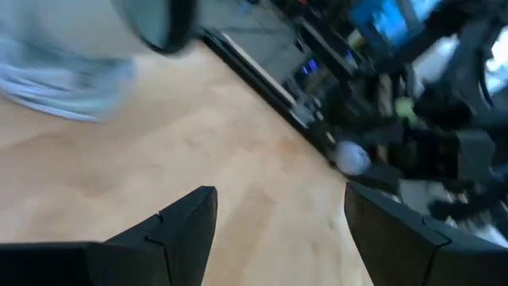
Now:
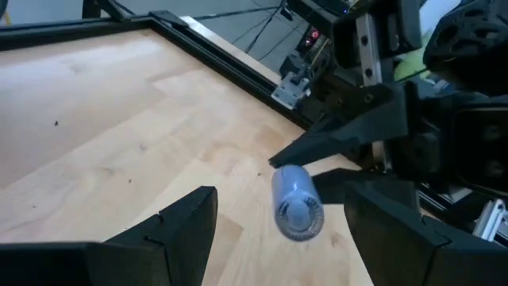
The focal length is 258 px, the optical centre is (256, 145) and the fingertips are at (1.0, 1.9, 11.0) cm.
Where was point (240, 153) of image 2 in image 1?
[269, 153]
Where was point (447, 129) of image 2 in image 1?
[419, 142]
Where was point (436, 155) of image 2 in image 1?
[414, 156]
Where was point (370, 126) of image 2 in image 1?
[381, 136]
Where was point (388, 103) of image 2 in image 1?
[394, 126]
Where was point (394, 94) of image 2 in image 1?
[397, 123]
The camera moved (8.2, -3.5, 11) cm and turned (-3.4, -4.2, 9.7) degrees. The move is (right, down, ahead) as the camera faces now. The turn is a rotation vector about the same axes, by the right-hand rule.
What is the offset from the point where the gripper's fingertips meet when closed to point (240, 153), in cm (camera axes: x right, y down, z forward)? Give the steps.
Same point in image 1: (269, 153)
Lens distortion: small
Corrected for the turn = (269, 153) rotated by (3.4, 4.2, -9.7) degrees = (288, 134)
Parallax in x = 288 - 240 = 48 px
Pixels from centre = 288 - 256 = 32 px
Depth = (focal length * move right - pixels from centre * move ahead) / parallax = (258 * 8.2 - 32 * 11) / 48 = (2115.6 - 352) / 48 = 1763.6 / 48 = 36.7 cm
Right of the camera = (x - centre x) * depth / focal length = (240 - 256) * 36.7 / 258 = -2.3 cm
Down from the camera = (y - centre y) * depth / focal length = (153 - 145) * 36.7 / 258 = 1.1 cm
From the fingertips = (right, down, depth) - fingertips = (-2.3, 1.1, 36.7) - (1.0, 1.9, 11.0) = (-3.3, -0.8, 25.7) cm
Between the fingers? no
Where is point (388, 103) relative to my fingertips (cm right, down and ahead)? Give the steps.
Same point in image 1: (394, 126)
Lens distortion: small, but the shift is too small to rely on once the turn is undone
Estimated depth ≈ 14.0 cm
Right of the camera = (x - centre x) * depth / focal length = (388 - 256) * 14.0 / 258 = 7.2 cm
Down from the camera = (y - centre y) * depth / focal length = (103 - 145) * 14.0 / 258 = -2.3 cm
From the fingertips = (right, down, depth) - fingertips = (7.2, -2.3, 14.0) - (1.0, 1.9, 11.0) = (6.2, -4.2, 3.0) cm
Between the fingers? no
